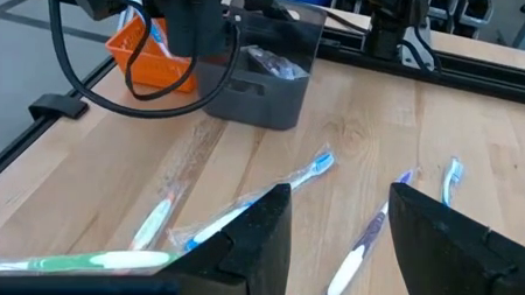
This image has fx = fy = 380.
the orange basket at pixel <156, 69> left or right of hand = left
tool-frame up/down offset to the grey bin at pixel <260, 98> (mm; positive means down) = 58
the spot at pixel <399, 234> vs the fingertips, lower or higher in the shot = lower
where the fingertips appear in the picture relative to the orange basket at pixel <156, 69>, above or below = below
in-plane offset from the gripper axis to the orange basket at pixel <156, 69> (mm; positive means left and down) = [194, 34]
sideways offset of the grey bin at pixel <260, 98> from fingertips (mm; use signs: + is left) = 60
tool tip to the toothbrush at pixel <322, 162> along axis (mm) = 286
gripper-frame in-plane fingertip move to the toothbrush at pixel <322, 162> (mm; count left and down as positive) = [-9, 122]
